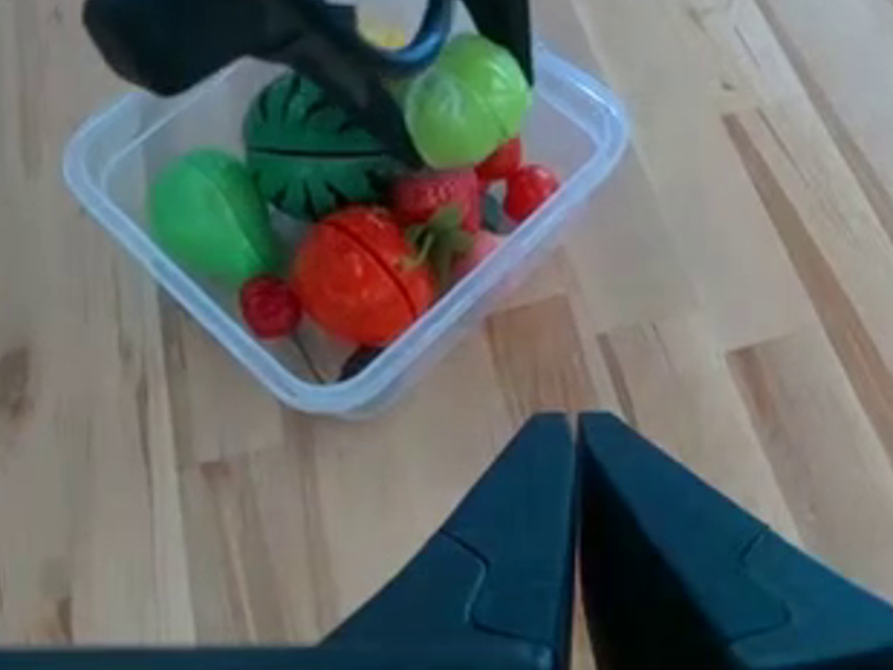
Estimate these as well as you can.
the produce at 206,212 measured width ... 4.4 cm
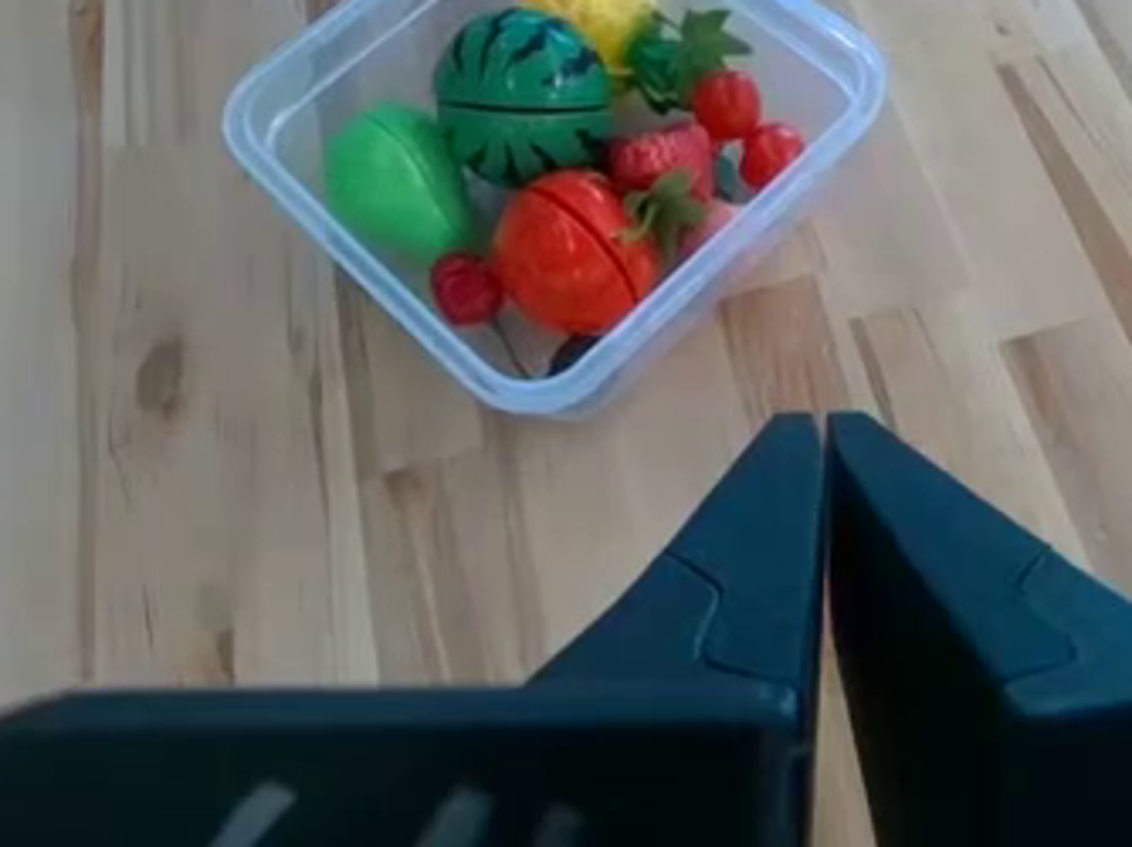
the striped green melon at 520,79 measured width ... 6.0 cm
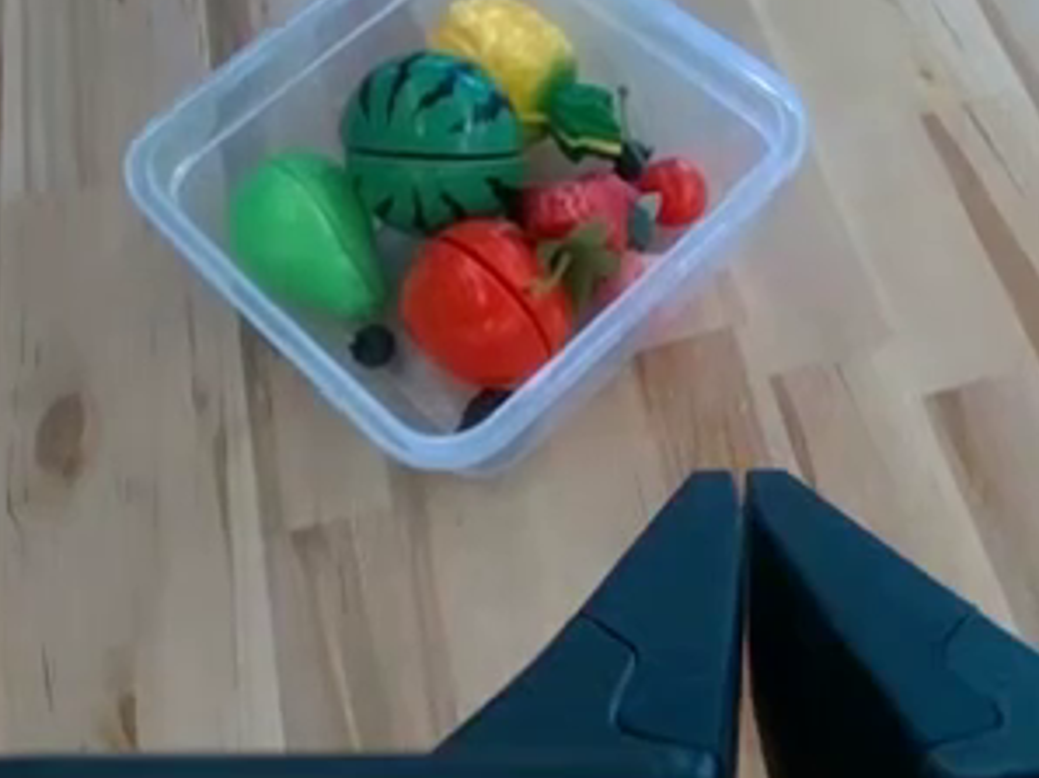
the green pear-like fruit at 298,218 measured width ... 4.6 cm
